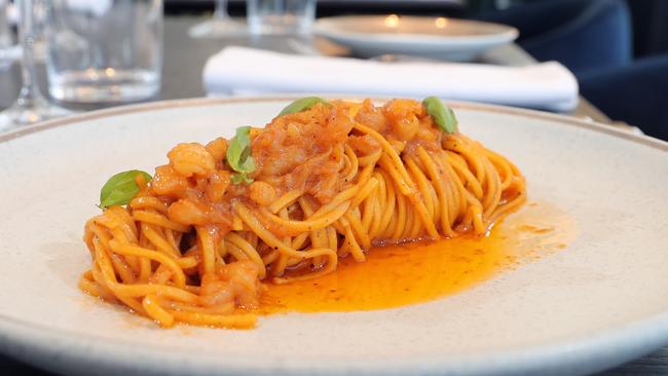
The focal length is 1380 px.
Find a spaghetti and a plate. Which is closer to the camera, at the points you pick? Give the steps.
Spaghetti: at (289, 208), depth ≈ 53.7 cm
Plate: at (414, 35), depth ≈ 99.9 cm
Compare the depths: 53.7 < 99.9
Closer to the camera: spaghetti
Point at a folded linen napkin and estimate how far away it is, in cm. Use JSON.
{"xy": [388, 77], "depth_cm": 78.8}
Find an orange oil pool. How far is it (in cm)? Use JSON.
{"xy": [427, 267], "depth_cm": 54.0}
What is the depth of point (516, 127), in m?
0.660
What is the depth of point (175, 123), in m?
0.647
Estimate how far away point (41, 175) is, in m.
0.568
